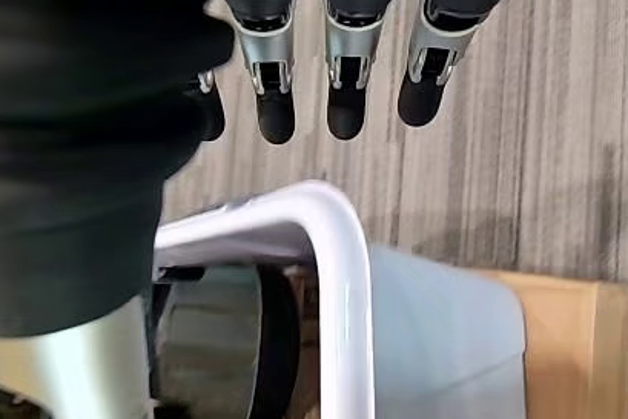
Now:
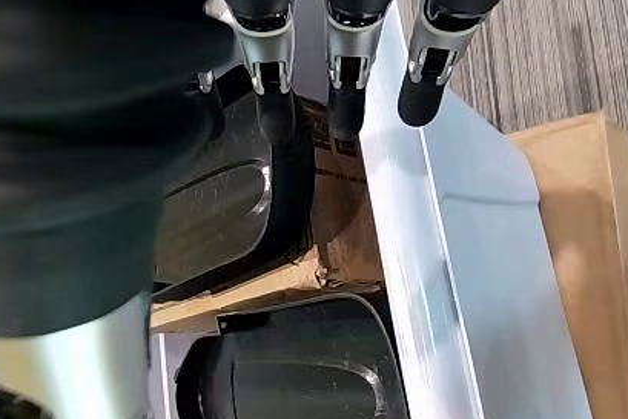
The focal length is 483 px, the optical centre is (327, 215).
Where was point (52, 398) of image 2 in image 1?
on the gripper
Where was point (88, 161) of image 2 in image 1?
on the gripper
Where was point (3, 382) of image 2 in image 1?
on the gripper
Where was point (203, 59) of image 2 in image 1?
on the gripper
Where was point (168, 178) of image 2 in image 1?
on the gripper
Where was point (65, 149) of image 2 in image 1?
on the gripper
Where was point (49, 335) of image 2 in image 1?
on the gripper
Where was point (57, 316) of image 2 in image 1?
on the gripper
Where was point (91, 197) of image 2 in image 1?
on the gripper
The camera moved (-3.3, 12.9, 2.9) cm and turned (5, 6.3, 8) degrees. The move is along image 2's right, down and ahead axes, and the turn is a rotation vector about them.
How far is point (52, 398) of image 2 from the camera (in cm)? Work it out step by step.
In image 1: it moves with the camera, so can't triangulate
Estimated depth ≈ 7.7 cm
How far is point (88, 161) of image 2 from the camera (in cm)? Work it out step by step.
In image 1: it moves with the camera, so can't triangulate
Estimated depth ≈ 5.7 cm
